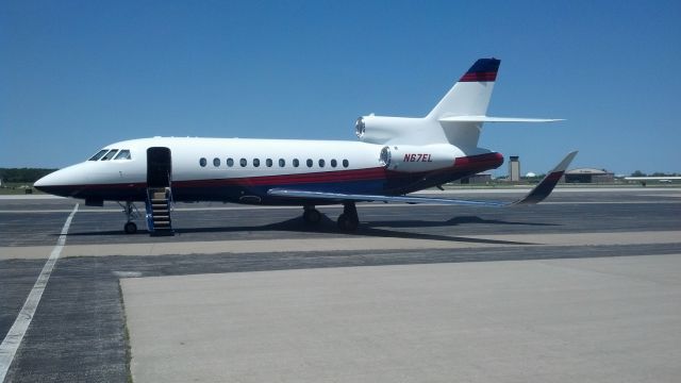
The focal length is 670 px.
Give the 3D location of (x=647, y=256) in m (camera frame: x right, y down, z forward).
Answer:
(7.35, 1.57, 15.92)

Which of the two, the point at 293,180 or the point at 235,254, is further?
the point at 293,180

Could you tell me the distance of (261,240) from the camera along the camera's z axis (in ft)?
66.2

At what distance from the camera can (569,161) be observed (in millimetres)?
18500

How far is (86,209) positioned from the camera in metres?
37.6

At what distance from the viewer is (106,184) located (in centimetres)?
2197

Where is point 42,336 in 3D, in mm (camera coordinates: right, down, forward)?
(-3713, 1807, 8273)

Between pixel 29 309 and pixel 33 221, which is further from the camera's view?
pixel 33 221

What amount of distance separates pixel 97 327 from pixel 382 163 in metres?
18.2

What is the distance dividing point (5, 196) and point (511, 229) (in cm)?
4484

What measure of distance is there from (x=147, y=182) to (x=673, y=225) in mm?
20495

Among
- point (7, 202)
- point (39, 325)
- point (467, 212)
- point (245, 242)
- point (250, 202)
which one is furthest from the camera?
point (7, 202)

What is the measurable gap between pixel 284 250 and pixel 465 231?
9092mm

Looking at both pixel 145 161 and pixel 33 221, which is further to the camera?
pixel 33 221

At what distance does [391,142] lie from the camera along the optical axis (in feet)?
88.0

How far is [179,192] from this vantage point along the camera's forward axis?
909 inches

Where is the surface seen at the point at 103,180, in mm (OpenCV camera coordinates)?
(-7793, -368, 21891)

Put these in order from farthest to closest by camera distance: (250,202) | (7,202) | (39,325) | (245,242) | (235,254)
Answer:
(7,202) > (250,202) > (245,242) > (235,254) > (39,325)

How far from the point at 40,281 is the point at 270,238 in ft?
29.6

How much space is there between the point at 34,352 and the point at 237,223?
19.3 m

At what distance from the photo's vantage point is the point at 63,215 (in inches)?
1257

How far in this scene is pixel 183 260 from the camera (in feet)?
50.6

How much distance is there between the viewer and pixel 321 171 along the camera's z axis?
25.2m
